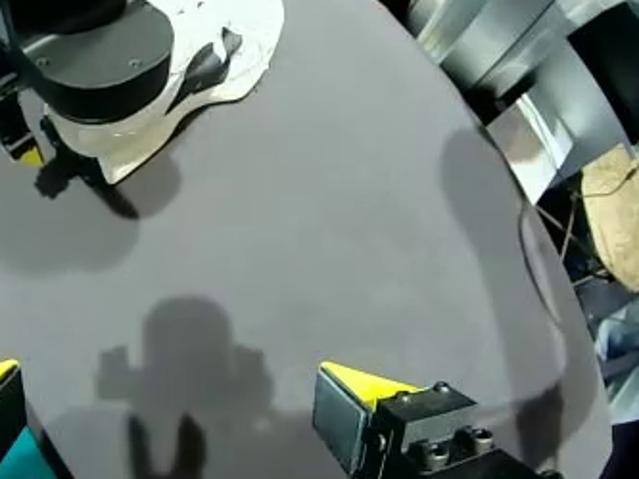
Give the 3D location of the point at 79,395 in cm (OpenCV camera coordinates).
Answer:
(-17.7, 12.6, 25.8)

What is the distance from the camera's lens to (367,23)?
49.5cm

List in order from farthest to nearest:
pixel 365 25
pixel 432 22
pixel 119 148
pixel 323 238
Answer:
pixel 432 22, pixel 365 25, pixel 323 238, pixel 119 148

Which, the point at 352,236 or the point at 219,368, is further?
the point at 352,236

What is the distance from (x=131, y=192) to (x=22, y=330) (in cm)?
15.2

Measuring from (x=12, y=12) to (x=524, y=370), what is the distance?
559mm

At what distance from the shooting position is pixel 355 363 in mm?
355

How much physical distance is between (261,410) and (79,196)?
240mm

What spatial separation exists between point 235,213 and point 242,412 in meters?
0.171

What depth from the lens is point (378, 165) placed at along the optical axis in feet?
1.391

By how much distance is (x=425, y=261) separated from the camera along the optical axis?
41.3cm

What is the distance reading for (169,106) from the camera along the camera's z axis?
30.3cm

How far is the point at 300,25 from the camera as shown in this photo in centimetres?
44.9

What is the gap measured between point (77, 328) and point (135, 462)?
120 mm

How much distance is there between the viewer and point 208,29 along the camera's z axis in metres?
0.292

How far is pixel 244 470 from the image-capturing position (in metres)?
0.293

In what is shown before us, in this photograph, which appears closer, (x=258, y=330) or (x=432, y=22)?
(x=258, y=330)

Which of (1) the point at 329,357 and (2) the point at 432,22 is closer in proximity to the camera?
(1) the point at 329,357

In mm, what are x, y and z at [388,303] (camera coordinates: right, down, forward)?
(68, 60, 383)

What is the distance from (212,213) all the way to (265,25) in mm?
212

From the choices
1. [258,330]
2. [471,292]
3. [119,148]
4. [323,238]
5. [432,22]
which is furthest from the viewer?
[432,22]

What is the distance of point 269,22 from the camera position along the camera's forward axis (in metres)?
0.393

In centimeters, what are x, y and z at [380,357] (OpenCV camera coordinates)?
(6.1, 10.7, 36.6)
